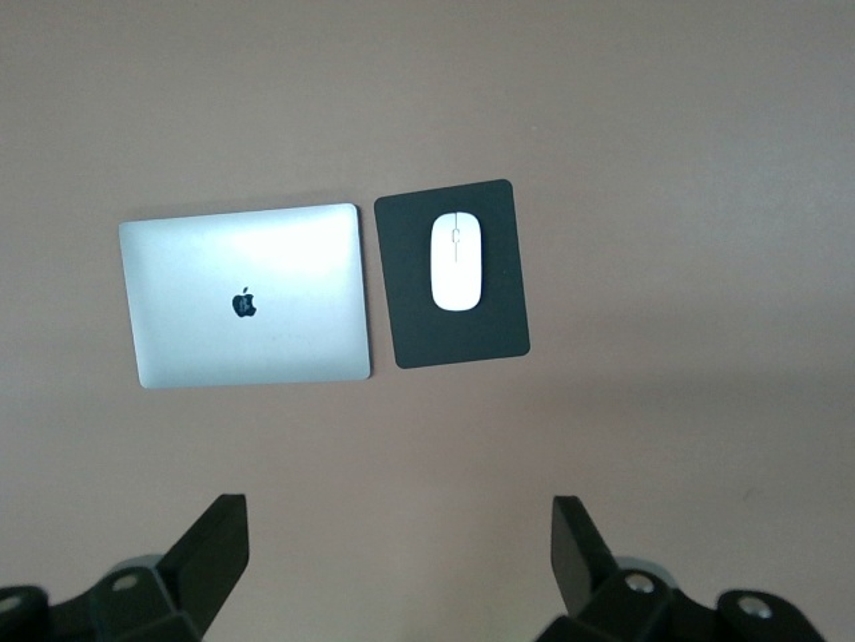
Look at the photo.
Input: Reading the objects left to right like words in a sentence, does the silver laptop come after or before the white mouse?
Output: before
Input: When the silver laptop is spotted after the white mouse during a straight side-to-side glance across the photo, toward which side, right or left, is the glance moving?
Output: left
